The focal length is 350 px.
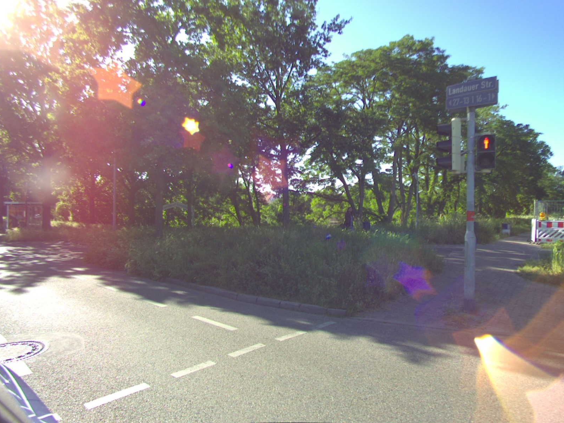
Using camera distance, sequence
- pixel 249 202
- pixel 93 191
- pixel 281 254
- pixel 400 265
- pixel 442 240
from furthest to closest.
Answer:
pixel 93 191
pixel 249 202
pixel 442 240
pixel 281 254
pixel 400 265

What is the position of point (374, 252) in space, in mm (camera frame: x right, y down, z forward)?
(1849, 790, 6973)

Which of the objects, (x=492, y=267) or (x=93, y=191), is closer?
(x=492, y=267)

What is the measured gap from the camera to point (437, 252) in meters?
7.93

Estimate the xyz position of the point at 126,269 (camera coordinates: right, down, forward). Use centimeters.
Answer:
(-432, 158, 996)

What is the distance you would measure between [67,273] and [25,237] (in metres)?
15.0

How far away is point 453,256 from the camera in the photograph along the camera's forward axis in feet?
32.6

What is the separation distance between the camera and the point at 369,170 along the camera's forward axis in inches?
996

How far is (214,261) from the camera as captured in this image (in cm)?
789

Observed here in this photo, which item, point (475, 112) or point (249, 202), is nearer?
point (475, 112)

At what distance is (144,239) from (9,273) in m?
4.26

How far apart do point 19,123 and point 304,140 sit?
15.2 m

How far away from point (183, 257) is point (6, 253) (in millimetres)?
10885

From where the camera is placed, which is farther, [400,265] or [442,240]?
[442,240]

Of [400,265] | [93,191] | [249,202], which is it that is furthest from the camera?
[93,191]

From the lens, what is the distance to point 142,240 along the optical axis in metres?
13.2

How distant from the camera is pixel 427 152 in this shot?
32.0 meters

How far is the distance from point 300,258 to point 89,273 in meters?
5.95

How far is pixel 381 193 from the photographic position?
30580 mm

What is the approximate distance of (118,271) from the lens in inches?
388

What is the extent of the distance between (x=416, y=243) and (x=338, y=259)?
268 centimetres

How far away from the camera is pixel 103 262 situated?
10.6 metres

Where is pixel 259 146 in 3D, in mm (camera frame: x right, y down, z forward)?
(-1215, -3503, 19414)
